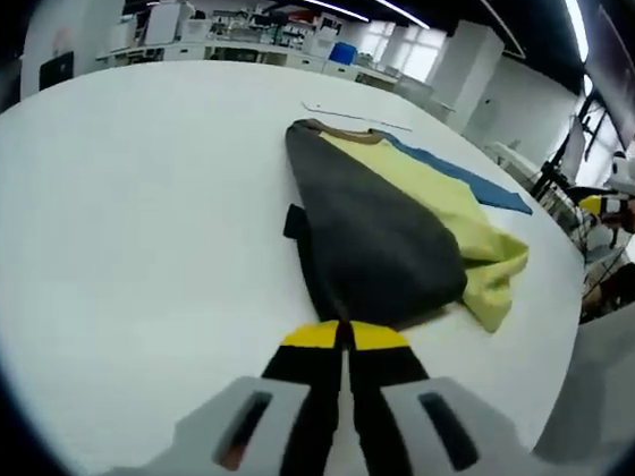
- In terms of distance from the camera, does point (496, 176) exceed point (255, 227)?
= Yes
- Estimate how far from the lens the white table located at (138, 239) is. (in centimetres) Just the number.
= 13.9
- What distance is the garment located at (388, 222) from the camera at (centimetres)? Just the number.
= 16.4
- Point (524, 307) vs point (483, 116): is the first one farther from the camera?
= No
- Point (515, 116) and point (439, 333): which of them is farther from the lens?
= point (515, 116)
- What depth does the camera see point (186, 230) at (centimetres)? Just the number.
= 15.8
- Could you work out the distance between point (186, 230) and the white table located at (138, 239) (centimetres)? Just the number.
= 4.0
